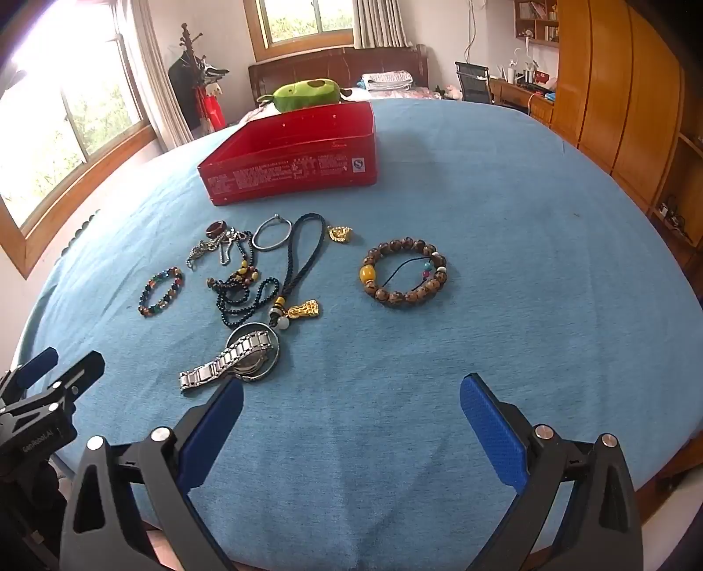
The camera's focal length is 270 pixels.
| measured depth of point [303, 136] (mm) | 463 |
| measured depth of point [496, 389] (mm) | 160 |
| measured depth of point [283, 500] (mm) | 131 |
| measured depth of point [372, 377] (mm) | 179 |
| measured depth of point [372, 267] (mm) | 227 |
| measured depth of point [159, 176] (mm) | 533 |
